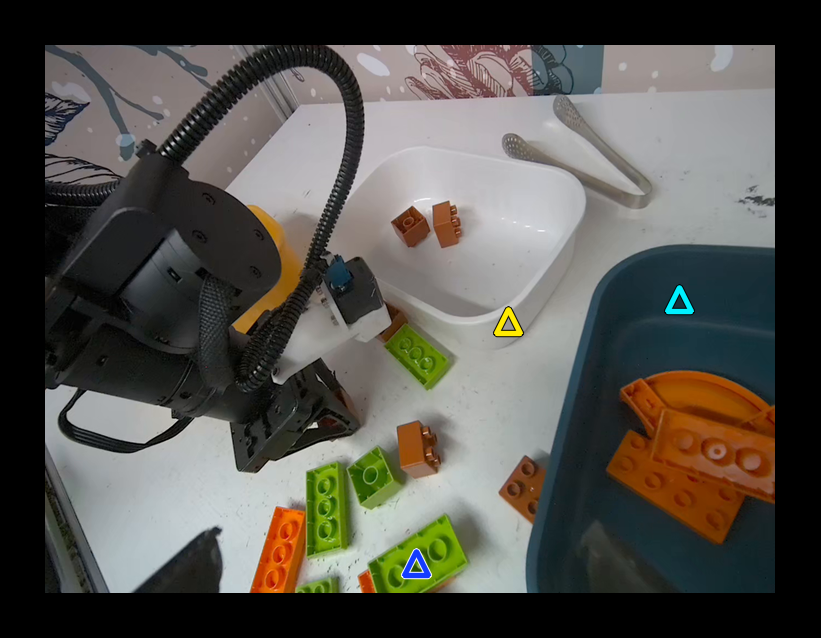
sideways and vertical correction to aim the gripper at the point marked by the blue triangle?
Right: 9 mm, down: 152 mm
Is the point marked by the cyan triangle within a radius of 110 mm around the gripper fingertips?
Nope
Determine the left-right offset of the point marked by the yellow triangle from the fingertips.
Right: 80 mm
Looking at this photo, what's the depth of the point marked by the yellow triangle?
About 280 mm
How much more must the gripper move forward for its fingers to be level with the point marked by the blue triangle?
About 96 mm
